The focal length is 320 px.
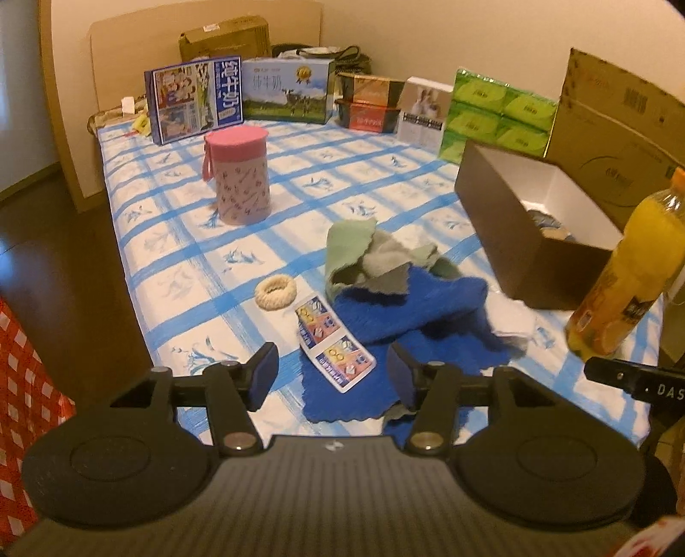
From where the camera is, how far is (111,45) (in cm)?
92.0

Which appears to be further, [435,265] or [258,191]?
[258,191]

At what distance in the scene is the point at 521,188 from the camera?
0.612m

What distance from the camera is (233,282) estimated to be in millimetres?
386

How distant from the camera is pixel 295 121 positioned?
3.000 feet

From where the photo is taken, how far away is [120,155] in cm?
70.7

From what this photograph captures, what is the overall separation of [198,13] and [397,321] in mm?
1706

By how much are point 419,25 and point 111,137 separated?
4.622 feet

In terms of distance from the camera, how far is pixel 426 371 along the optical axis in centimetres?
10.0

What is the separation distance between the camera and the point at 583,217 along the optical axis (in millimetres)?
480

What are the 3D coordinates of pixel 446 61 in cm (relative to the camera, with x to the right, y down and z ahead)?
(51.9, -95.5, 116.1)

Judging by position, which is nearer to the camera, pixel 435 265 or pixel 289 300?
pixel 289 300

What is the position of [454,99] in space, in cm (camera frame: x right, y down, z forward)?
(29.9, -42.2, 66.8)

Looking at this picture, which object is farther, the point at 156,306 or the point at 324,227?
the point at 324,227

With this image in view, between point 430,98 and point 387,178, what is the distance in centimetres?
30.5

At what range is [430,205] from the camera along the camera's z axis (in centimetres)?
56.9

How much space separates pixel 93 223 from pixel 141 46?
0.924 m
